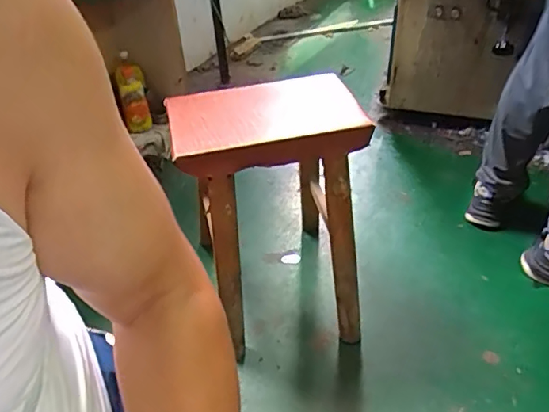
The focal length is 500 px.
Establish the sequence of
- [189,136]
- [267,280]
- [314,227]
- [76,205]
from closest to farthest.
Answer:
[76,205] < [189,136] < [267,280] < [314,227]

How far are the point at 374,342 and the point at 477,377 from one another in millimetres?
223

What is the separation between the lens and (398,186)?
1582mm

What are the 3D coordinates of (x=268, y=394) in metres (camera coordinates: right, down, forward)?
(-0.012, 0.393, 1.039)

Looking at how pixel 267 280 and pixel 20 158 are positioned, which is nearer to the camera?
pixel 20 158

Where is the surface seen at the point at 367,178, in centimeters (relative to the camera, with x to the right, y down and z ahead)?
(30.9, -9.0, 164.2)

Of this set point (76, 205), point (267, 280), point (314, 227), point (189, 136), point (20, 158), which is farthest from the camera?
point (314, 227)

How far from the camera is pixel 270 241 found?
142.3 centimetres

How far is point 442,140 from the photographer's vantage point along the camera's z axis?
1.814 metres

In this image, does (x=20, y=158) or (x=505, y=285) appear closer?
(x=20, y=158)

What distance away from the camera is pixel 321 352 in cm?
113.8

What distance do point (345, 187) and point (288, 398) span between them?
457 mm

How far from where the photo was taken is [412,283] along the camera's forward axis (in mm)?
1254

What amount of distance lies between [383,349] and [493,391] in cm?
23.7

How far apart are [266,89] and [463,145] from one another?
0.975 meters

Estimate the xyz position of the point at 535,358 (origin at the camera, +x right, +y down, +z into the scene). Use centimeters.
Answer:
(57.1, 33.4, 109.1)

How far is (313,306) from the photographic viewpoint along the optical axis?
1.259m

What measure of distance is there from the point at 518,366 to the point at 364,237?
0.513 metres

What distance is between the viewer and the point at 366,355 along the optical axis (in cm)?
111.0

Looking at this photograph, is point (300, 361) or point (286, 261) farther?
point (286, 261)

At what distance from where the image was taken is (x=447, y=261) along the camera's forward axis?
51.73 inches

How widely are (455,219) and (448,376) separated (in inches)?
21.06

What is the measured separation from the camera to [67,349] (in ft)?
1.206
